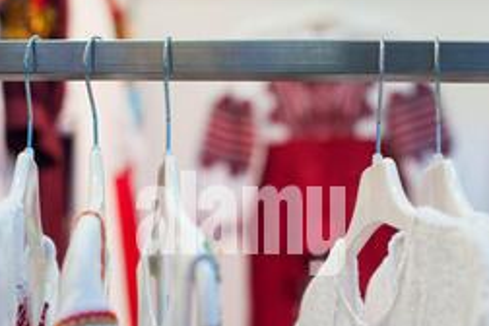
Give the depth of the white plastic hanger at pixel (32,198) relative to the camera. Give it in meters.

Maybe 1.43 metres.

